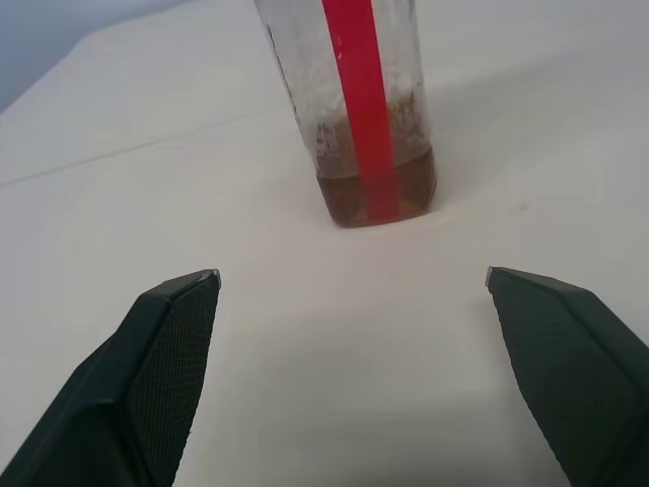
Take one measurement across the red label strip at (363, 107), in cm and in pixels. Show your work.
Actual span ≈ 1.3 cm
Endpoints: (348, 111), (385, 103)
Span in pixels = sqrt((385 - 348)^2 + (111 - 103)^2) = 38 px
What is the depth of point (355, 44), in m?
0.122
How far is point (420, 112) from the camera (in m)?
0.140
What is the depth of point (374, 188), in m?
0.150
